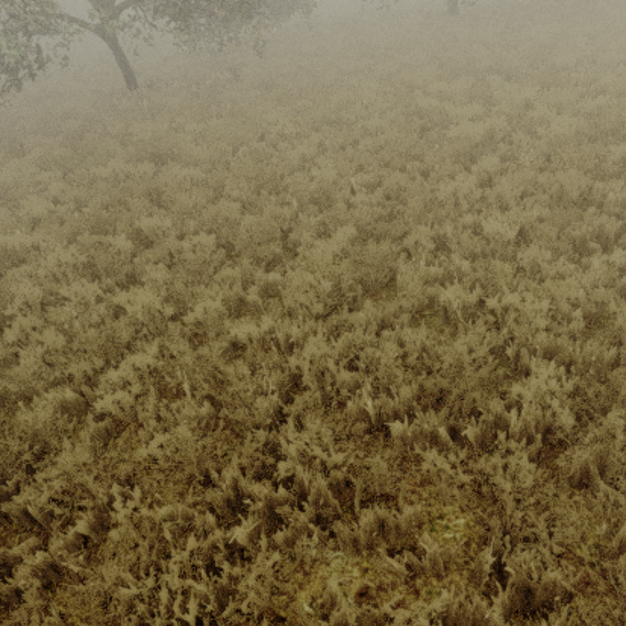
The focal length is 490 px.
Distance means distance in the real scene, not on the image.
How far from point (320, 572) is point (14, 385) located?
381cm

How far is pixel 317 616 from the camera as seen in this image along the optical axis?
3.22 m

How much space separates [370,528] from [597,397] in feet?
6.66

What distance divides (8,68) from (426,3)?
2118cm

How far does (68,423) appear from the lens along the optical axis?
4.92 meters

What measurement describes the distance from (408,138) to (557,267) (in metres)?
4.19

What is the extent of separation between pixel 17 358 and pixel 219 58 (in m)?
19.3

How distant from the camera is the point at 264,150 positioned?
9.07m

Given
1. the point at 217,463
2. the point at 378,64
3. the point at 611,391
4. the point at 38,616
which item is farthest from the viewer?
the point at 378,64

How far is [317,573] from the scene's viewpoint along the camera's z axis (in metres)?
3.42

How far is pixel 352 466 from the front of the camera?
405 centimetres

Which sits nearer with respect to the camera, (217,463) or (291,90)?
(217,463)

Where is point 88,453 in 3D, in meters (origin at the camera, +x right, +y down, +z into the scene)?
(-1.72, 1.07, 3.78)

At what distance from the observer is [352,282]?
5623 mm

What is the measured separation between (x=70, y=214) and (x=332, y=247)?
560 cm

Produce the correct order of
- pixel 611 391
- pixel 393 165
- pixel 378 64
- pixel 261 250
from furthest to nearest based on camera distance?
pixel 378 64 > pixel 393 165 > pixel 261 250 > pixel 611 391

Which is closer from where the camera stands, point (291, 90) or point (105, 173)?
point (105, 173)

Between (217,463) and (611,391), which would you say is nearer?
(611,391)

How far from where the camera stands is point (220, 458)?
406 centimetres

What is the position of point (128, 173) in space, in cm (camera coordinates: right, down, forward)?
(-385, -292, 992)

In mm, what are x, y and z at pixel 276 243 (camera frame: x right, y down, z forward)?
(-500, -977, 6642)

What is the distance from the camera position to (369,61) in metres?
14.9

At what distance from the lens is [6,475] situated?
4212 millimetres
